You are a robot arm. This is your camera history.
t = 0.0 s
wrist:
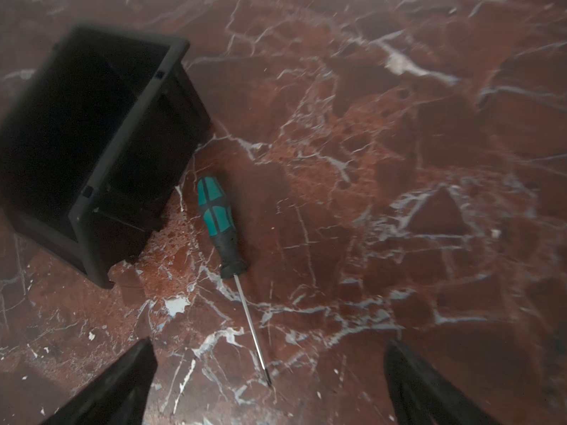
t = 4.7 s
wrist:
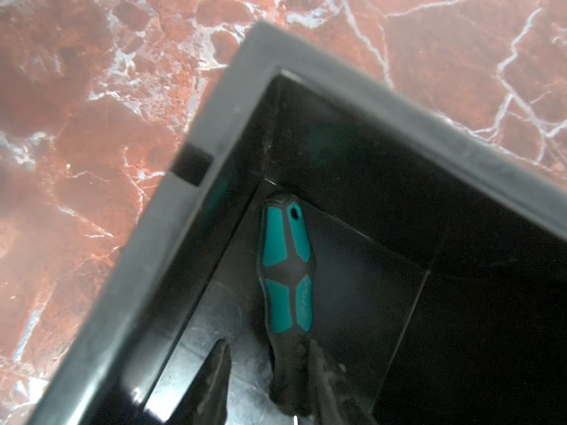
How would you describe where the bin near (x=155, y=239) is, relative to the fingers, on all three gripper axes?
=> Left 21 mm / up 62 mm / back 22 mm
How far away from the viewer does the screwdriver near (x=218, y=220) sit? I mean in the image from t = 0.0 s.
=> About 190 mm
